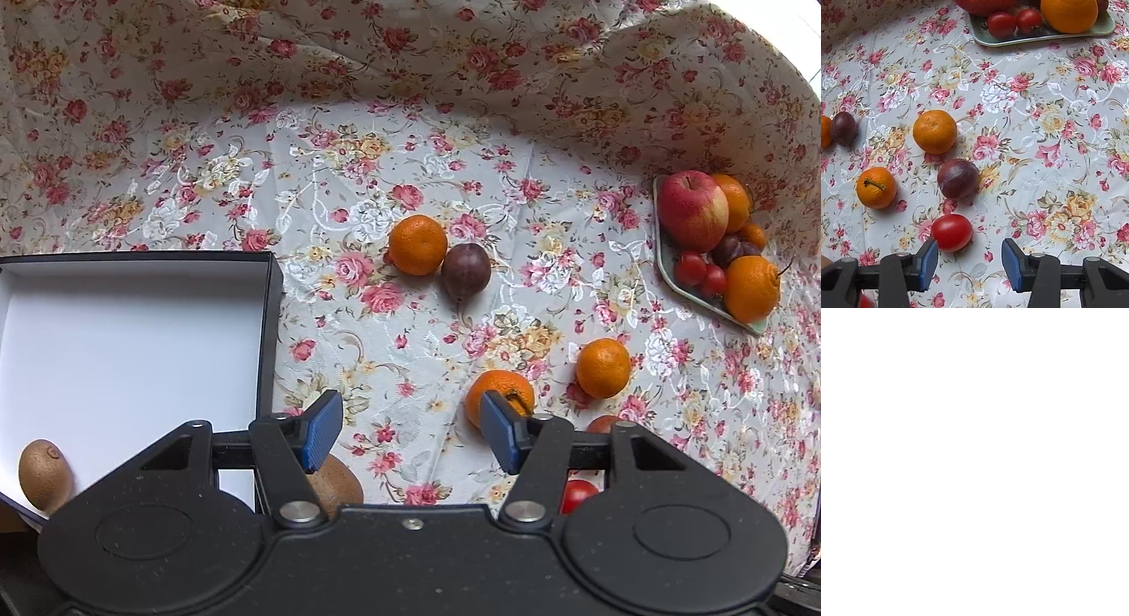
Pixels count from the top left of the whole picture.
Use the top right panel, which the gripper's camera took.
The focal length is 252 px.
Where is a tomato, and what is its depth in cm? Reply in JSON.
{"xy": [952, 232], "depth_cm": 20.8}
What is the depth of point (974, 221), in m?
0.230
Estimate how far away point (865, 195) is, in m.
0.224
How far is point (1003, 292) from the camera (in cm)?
20.9
